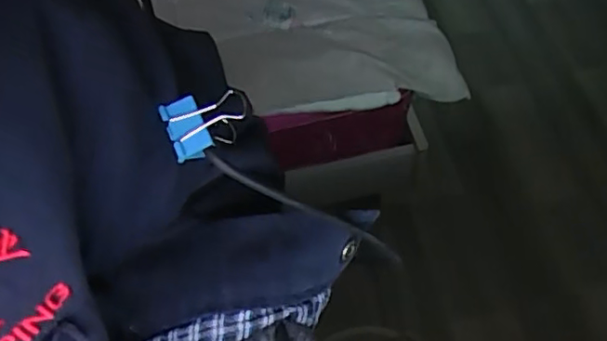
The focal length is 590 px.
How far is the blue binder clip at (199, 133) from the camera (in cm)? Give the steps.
Endpoints: (168, 136), (249, 105)
Actual size ≈ 3.8 cm
Size in pixels = sqrt((249 - 168)^2 + (136 - 105)^2) = 87 px
Depth = focal length * actual size / size in pixels = 590 * 3.8 / 87 = 25.8 cm
